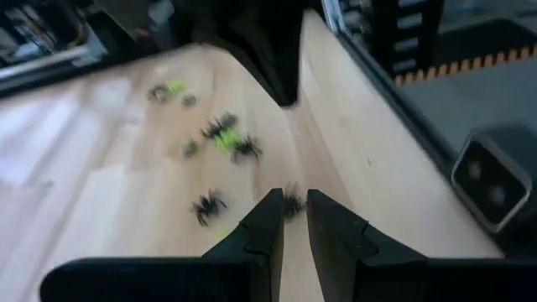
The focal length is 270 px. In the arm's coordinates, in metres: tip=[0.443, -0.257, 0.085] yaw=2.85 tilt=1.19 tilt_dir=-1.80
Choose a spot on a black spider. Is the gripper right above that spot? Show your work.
Black spider: at (205, 208)
Going straight down, the gripper lands at: (312, 284)
Offset right in the image ≈ -0.078 m
Offset up in the image ≈ 0.064 m
Image right, in the arm's axes = (cos(yaw), sin(yaw)) = (cos(2.85), sin(2.85)) = (-0.958, 0.287)
Image up, in the arm's axes = (-sin(yaw), cos(yaw)) = (-0.287, -0.958)
Move = offset right * image right + offset up * image up = -0.078 * (-0.958, 0.287) + 0.064 * (-0.287, -0.958) = (0.056, -0.084) m
New position = tip + move = (0.443, -0.257) + (0.056, -0.084) = (0.499, -0.341) m
Length of the move = sqrt(0.056^2 + (-0.084)^2) = 0.101 m
Lined up (within 0.02 m)? 0.101 >= 0.02, so no
